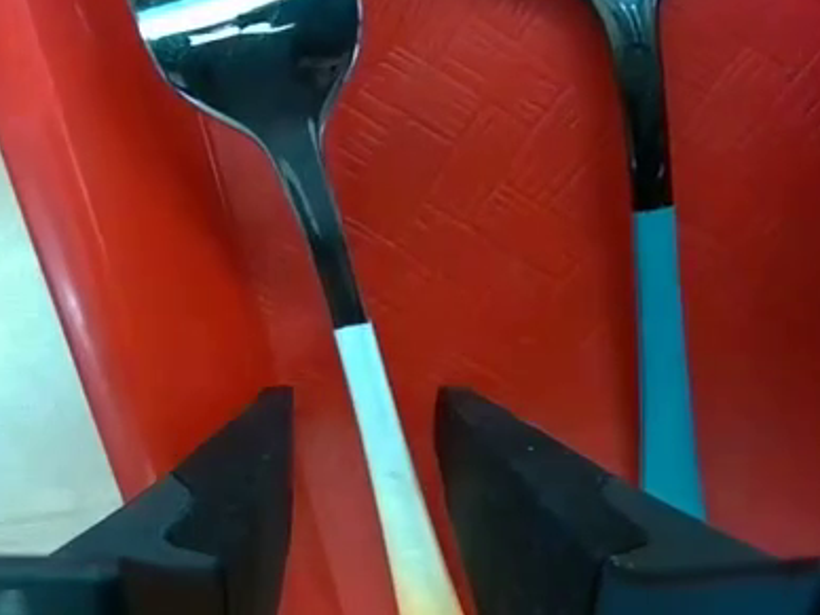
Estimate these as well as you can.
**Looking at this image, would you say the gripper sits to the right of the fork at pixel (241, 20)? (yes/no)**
Yes.

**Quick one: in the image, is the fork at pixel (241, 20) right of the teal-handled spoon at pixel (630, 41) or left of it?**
left

